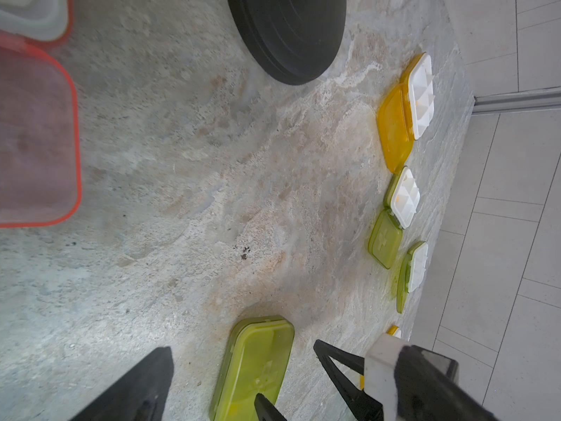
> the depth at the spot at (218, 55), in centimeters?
16 cm.
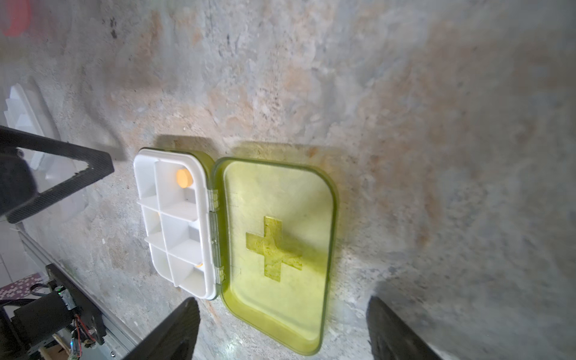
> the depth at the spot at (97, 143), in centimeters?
19 cm.
